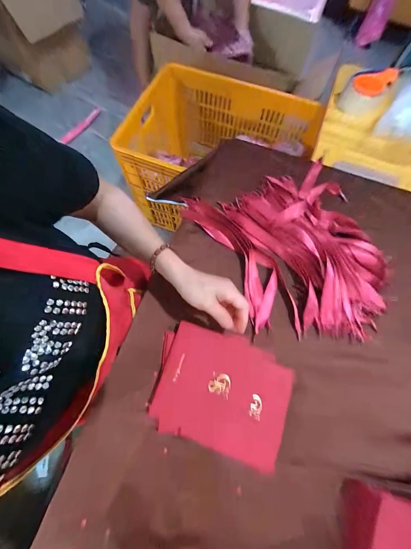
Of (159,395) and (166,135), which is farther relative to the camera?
(166,135)

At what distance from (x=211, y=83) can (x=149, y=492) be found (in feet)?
3.780

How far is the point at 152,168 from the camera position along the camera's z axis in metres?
0.683

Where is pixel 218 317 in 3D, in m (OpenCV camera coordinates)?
(0.018, 0.061, 0.304)

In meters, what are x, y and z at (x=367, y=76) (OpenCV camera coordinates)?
(0.477, -0.585, 0.631)

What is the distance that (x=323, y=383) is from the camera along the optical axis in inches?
14.13

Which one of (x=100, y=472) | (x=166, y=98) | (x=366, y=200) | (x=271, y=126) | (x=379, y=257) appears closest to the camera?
(x=100, y=472)

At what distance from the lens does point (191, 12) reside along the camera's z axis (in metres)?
1.026

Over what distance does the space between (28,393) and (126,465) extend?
21.1cm

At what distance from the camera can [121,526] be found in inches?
11.48

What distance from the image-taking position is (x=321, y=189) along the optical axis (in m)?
0.461

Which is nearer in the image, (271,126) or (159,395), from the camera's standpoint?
(159,395)

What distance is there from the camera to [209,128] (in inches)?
41.60

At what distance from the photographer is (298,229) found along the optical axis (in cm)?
39.5

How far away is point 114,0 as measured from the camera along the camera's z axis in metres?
1.038

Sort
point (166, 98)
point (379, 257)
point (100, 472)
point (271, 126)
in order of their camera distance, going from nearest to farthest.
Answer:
point (100, 472) → point (379, 257) → point (271, 126) → point (166, 98)

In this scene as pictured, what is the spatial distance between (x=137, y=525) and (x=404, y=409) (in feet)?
1.402

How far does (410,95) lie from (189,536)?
1.047 m

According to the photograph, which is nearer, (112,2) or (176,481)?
(176,481)

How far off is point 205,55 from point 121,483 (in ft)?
4.623

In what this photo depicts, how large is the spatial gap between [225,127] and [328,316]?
1.018 m

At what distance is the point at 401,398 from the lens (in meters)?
0.344

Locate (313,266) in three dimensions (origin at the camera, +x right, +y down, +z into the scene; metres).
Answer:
(0.195, -0.016, 0.389)
